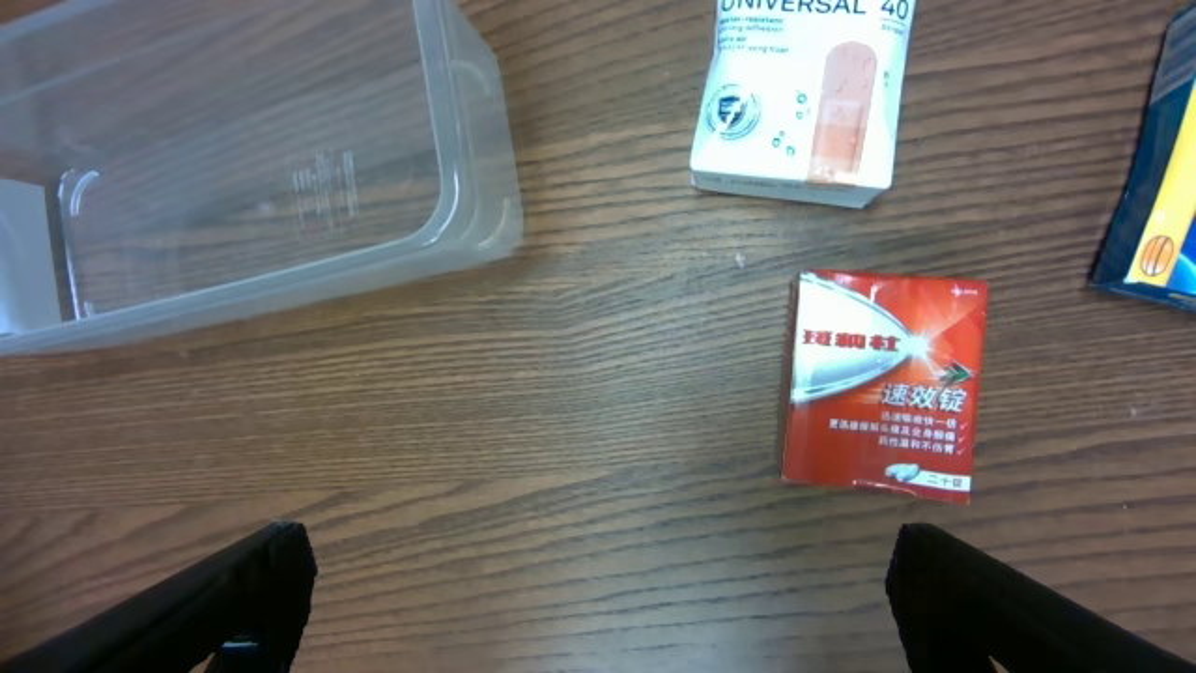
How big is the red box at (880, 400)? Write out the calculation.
True size ≈ 8.5 cm
Edges: (873, 489), (892, 274)
Size in pixels = sqrt((892 - 873)^2 + (489 - 274)^2) = 216 px
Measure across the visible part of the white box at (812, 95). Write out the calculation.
True size ≈ 7.3 cm
Edges: (707, 81), (898, 107)
Size in pixels = sqrt((898 - 707)^2 + (107 - 81)^2) = 193 px
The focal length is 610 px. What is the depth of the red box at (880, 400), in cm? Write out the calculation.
Distance from the camera = focal length * true size / size in pixels = 610 * 8.5 / 216 = 24.0 cm
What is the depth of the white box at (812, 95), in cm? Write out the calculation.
Distance from the camera = focal length * true size / size in pixels = 610 * 7.3 / 193 = 23.1 cm
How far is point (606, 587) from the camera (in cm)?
29.4
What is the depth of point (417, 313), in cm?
31.8
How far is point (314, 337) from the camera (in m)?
0.33
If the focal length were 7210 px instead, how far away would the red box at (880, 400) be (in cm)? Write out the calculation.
Distance from the camera = focal length * true size / size in pixels = 7210 * 8.5 / 216 = 283.7 cm
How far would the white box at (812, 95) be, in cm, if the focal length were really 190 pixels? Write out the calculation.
Distance from the camera = focal length * true size / size in pixels = 190 * 7.3 / 193 = 7.2 cm
